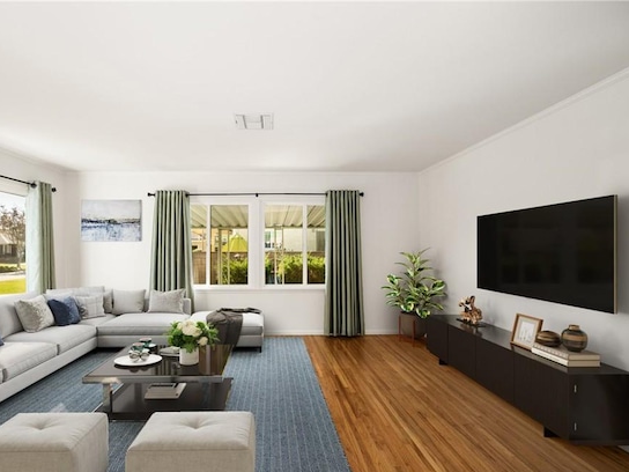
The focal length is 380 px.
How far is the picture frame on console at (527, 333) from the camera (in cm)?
331.6
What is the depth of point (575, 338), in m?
2.77
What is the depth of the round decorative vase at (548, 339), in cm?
294.0
